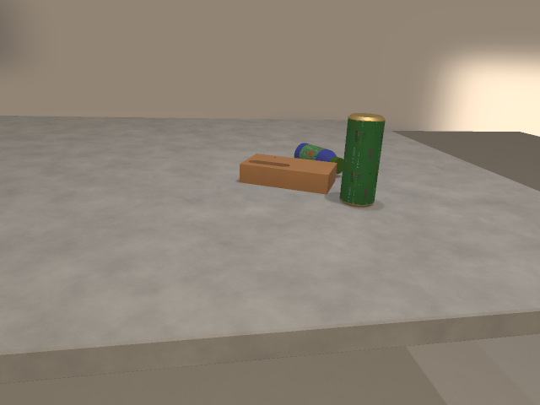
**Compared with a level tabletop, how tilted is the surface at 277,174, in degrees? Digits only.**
90

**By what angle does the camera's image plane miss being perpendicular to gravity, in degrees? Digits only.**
70

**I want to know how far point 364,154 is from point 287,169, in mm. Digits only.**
140

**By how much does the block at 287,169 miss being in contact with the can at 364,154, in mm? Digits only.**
26

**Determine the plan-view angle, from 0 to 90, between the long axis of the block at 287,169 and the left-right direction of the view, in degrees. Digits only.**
18

